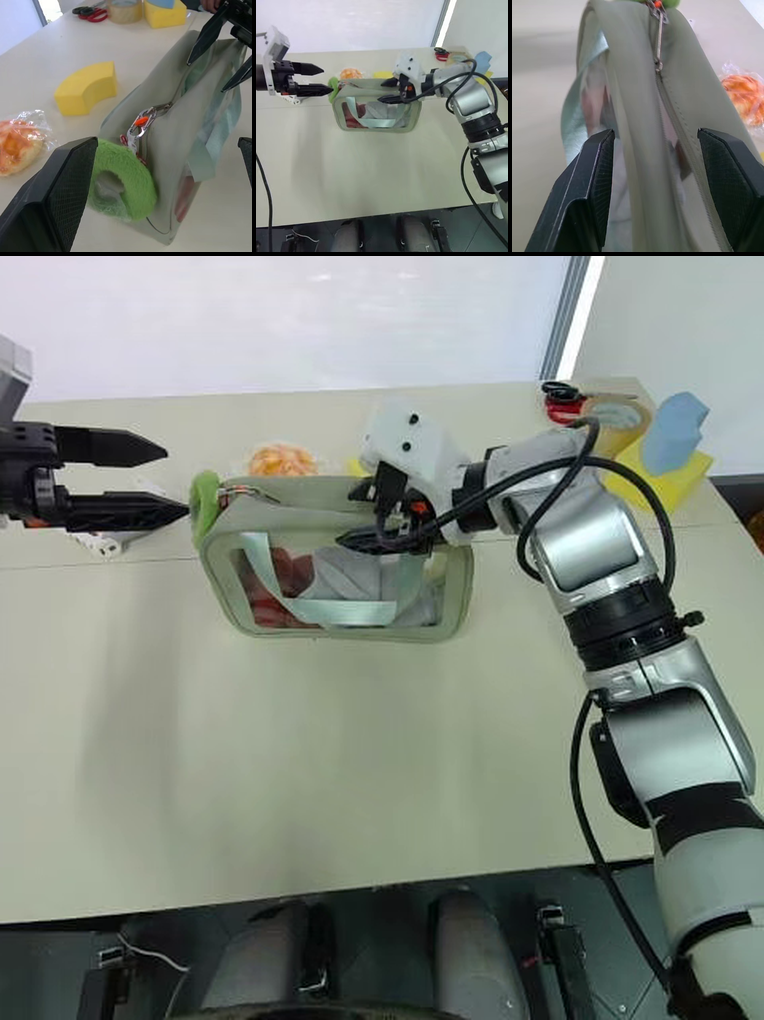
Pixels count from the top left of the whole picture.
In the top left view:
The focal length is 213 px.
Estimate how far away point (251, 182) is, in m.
0.092
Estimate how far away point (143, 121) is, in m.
0.158
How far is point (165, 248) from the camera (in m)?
0.227
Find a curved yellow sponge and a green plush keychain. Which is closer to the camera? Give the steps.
Curved yellow sponge: at (86, 88), depth ≈ 35.5 cm
Green plush keychain: at (122, 182), depth ≈ 13.6 cm
Compare the depths: 13.6 < 35.5
Closer: green plush keychain
